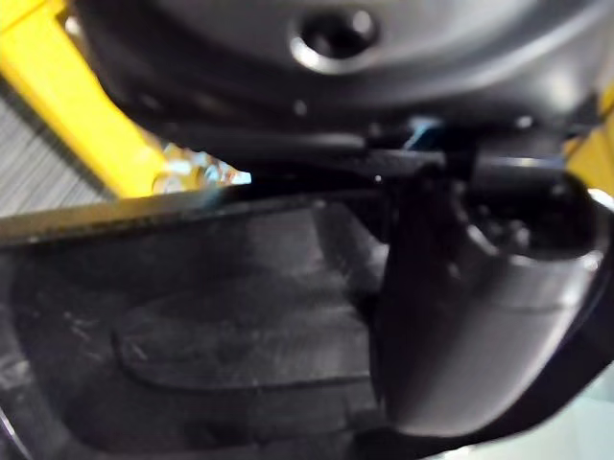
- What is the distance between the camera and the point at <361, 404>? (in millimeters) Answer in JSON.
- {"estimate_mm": 154}
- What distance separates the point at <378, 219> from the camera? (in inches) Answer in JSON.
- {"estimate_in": 3.6}
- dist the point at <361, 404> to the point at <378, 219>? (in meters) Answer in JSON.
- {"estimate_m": 0.113}
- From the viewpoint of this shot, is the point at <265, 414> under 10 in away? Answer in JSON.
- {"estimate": true}
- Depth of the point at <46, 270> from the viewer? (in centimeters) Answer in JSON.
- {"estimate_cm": 11.2}
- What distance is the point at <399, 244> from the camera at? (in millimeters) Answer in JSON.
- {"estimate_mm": 64}
